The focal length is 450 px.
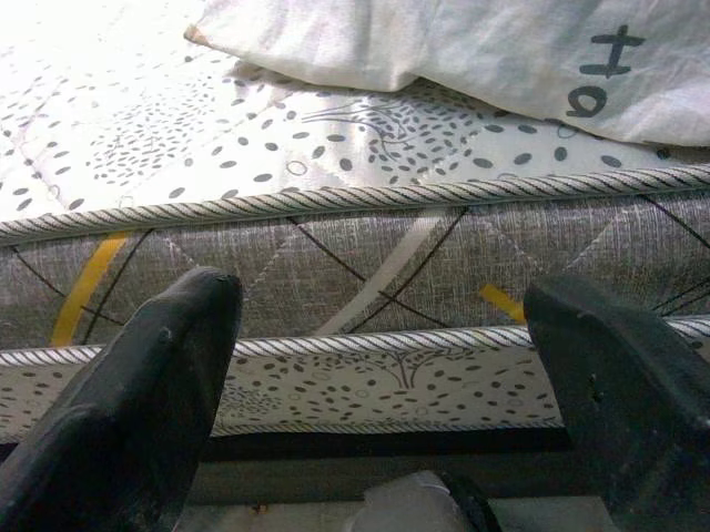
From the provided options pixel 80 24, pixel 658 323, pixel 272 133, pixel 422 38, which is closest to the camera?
pixel 658 323

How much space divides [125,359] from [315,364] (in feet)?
0.62

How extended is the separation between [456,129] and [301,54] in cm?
9.4

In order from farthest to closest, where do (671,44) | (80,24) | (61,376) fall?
1. (80,24)
2. (61,376)
3. (671,44)

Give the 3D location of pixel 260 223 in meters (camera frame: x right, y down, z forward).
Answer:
(-0.044, -0.020, 0.202)

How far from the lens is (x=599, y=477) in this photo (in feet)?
0.24

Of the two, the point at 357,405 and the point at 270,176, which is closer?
the point at 270,176

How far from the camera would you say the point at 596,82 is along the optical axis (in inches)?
7.22

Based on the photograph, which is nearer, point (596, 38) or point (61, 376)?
point (596, 38)

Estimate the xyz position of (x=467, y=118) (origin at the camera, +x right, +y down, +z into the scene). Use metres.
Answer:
(0.053, -0.073, 0.219)

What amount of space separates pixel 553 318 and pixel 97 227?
8.03 inches

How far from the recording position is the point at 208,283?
8.9cm

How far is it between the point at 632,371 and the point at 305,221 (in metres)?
0.15

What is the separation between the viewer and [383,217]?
194mm

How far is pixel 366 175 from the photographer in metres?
0.21

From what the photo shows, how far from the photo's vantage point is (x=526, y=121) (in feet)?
0.69

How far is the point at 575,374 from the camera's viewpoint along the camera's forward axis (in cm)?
8.0

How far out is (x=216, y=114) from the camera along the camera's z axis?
254 millimetres

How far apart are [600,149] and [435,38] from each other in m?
0.09

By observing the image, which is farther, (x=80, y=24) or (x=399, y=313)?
(x=80, y=24)

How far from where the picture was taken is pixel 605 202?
7.15 inches

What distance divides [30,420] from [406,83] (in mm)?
342

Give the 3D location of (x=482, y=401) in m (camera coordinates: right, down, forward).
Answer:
(0.076, 0.083, 0.279)
